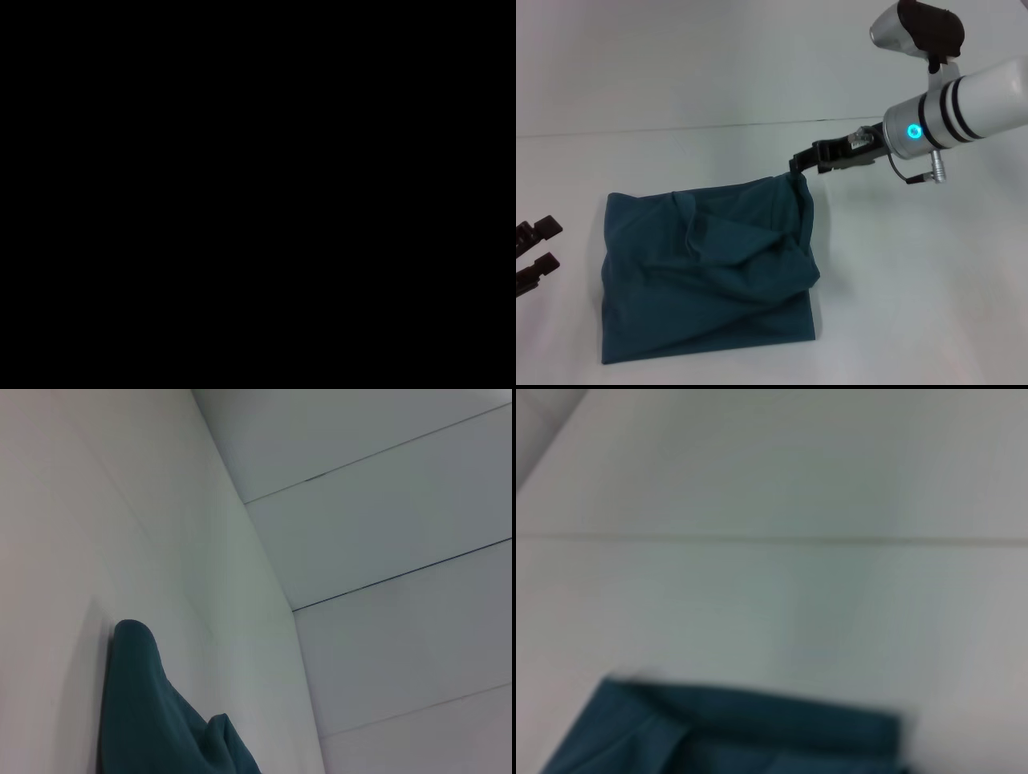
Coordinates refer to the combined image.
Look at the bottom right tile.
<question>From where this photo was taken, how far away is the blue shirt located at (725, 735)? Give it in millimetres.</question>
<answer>324 millimetres</answer>
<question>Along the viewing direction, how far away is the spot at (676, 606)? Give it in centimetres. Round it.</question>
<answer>42 centimetres</answer>
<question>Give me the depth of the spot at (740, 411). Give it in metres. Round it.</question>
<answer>0.55 metres</answer>
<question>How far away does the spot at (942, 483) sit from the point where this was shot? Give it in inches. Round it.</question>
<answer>14 inches</answer>
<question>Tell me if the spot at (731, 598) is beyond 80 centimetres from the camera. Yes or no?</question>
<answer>No</answer>
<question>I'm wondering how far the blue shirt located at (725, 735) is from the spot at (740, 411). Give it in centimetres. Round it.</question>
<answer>37 centimetres</answer>
